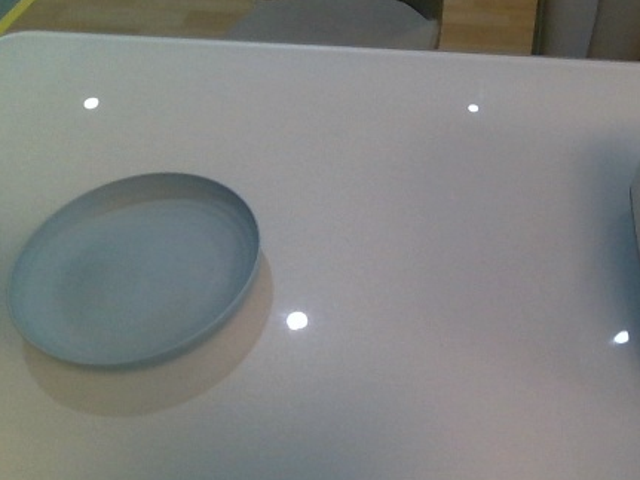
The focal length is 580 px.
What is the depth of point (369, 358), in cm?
45.9
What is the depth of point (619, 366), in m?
0.457
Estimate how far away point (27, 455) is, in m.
0.413
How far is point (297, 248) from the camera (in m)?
0.522
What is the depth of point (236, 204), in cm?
53.3
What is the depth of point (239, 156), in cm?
66.3
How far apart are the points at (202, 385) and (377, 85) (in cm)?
41.3
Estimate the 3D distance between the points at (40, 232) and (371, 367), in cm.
31.0
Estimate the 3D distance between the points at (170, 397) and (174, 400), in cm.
0.4
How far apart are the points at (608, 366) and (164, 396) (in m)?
0.340
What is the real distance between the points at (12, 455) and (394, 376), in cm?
27.9
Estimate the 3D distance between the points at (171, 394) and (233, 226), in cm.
17.2
